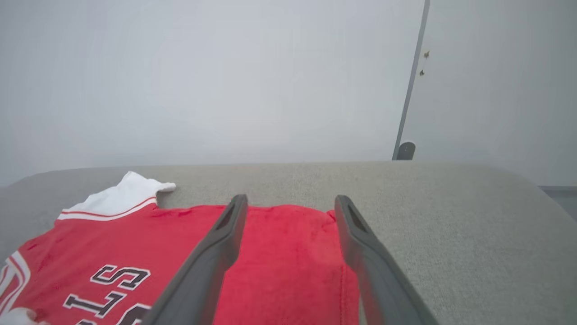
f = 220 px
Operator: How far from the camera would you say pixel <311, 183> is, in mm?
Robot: About 343 mm.
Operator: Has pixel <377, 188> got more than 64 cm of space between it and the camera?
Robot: No.
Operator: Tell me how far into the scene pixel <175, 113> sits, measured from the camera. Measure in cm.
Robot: About 56.0 cm.
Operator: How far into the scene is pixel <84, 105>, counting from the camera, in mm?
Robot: About 569 mm.
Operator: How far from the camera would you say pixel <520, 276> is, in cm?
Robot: About 21.0 cm.
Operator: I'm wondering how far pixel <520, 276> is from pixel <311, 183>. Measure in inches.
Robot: About 9.9 in.
